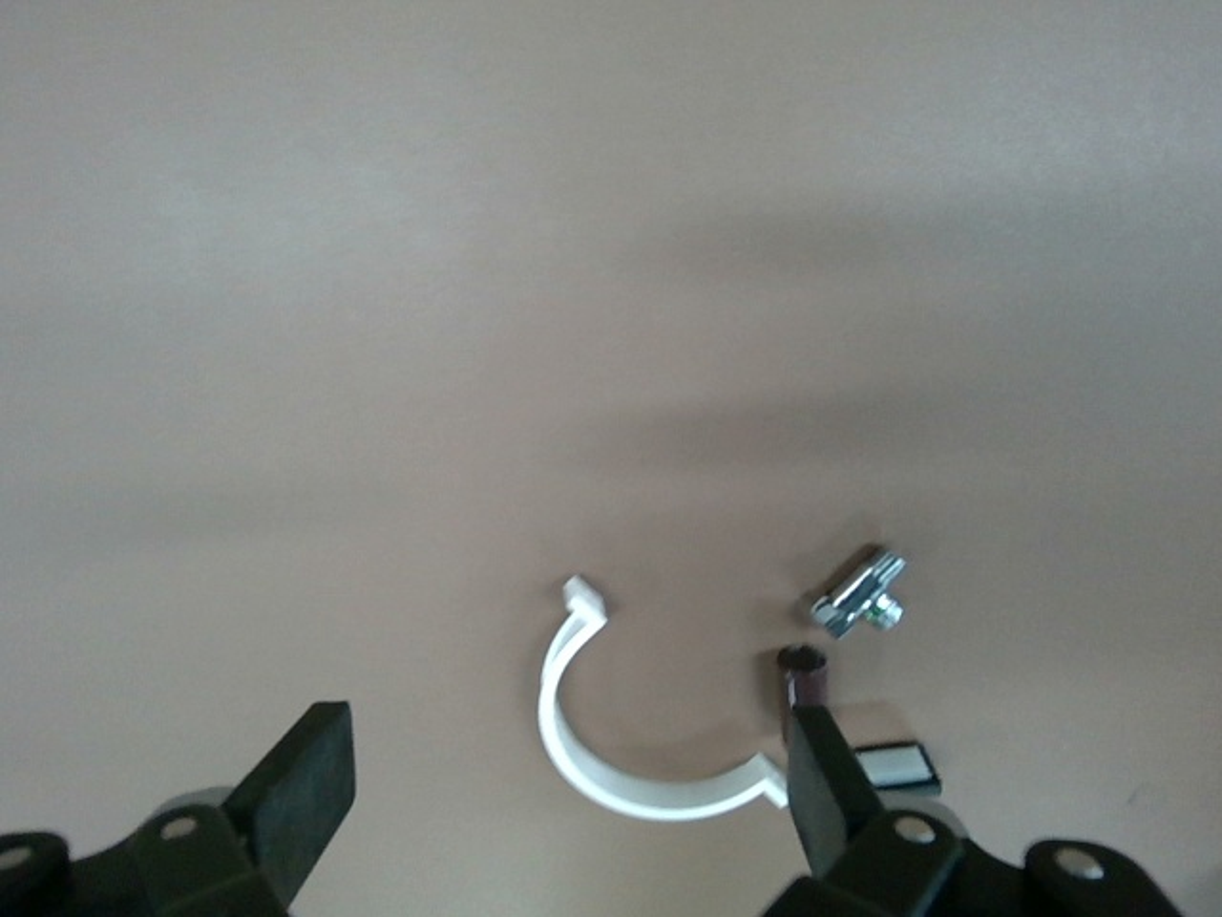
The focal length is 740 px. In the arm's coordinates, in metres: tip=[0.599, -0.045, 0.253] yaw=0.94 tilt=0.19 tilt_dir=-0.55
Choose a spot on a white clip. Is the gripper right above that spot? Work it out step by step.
White clip: at (655, 801)
Going straight down, the gripper lands at: (590, 452)
Gap right in the image ~ 0.036 m
Gap up in the image ~ -0.229 m
Image right, in the arm's axes = (cos(yaw), sin(yaw)) = (cos(0.94), sin(0.94)) = (0.590, 0.808)
Image up, in the arm's axes = (-sin(yaw), cos(yaw)) = (-0.808, 0.590)
Move = gap right * image right + gap up * image up = 0.036 * (0.590, 0.808) + (-0.229) * (-0.808, 0.590) = (0.206, -0.106) m
Goal = tip + move = (0.599, -0.045) + (0.206, -0.106) = (0.805, -0.151) m
Length of the move = sqrt(0.206**2 + (-0.106)**2) = 0.232 m
Lined up (within 0.02 m)? 0.232 >= 0.02, so no
